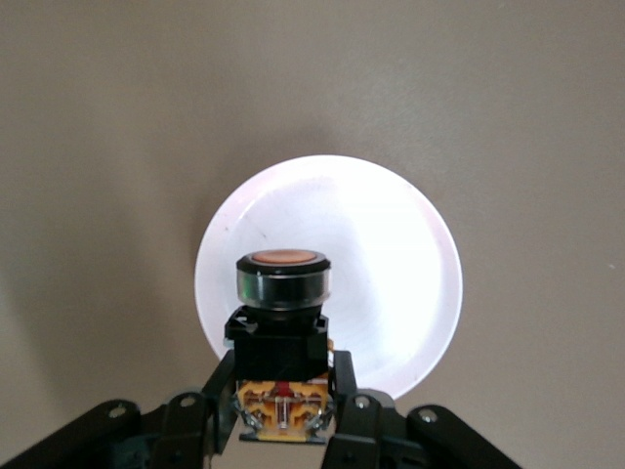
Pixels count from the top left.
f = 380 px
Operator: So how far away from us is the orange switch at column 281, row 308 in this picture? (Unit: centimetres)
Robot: 13.7 centimetres
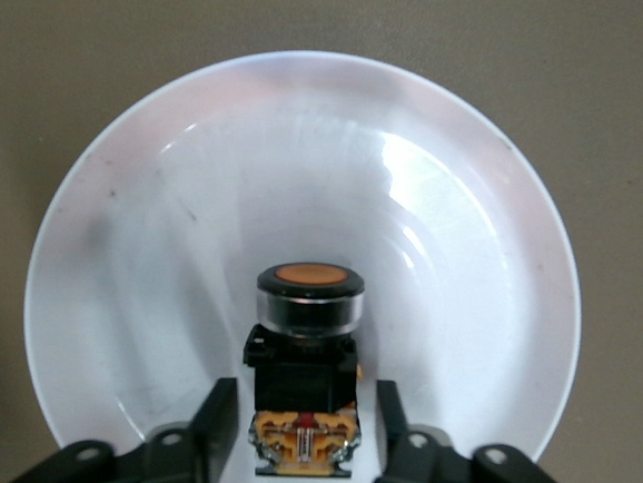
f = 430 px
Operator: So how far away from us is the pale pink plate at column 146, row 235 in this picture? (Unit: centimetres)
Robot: 14.8 centimetres
